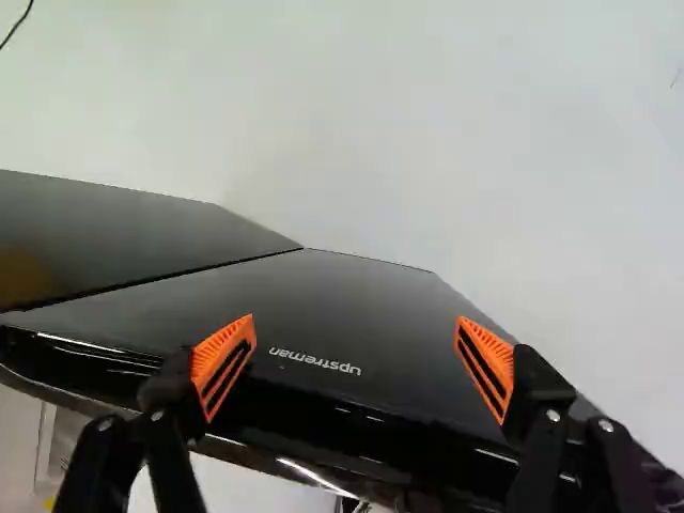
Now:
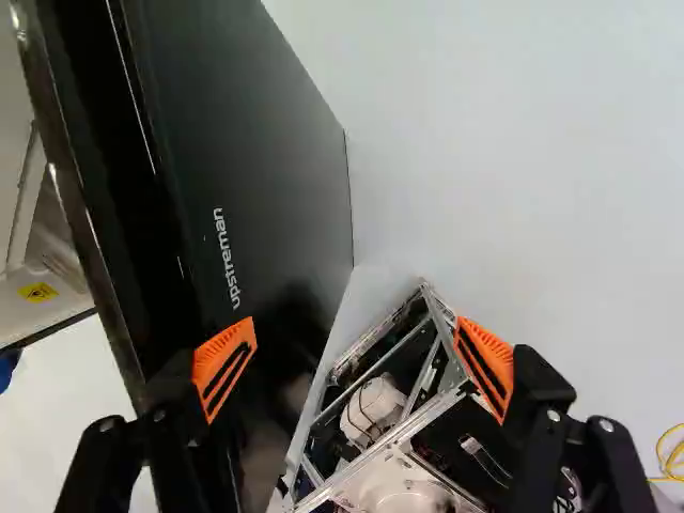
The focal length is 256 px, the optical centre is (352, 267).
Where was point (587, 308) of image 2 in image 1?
[585, 368]
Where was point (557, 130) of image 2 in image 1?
[498, 217]
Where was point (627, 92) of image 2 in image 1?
[553, 172]
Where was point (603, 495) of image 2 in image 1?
on the gripper
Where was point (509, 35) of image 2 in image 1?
[433, 153]
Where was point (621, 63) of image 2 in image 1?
[539, 150]
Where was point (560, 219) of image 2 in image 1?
[527, 290]
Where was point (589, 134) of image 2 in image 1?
[528, 213]
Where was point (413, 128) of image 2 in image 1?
[371, 239]
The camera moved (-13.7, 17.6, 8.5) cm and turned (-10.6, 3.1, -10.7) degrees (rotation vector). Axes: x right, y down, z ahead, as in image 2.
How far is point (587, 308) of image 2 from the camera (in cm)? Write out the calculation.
Match in image 1: (585, 368)
Lens distortion: small
Without the rotation = (585, 368) rotated by (10.6, -3.1, 10.7) degrees = (531, 349)
Parallax in x = 531 - 587 = -56 px
Pixels from centre = 531 - 352 = 179 px
Depth = (focal length * move right - pixels from centre * move ahead) / parallax = (256 * (-13.7) - 179 * 8.5) / (-56) = (-3507.2 - 1521.5) / (-56) = -5028.7 / (-56) = 89.8 cm
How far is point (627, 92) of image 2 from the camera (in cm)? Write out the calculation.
Match in image 1: (553, 172)
Lens distortion: too large to triangulate
Depth by eye: about 70.5 cm
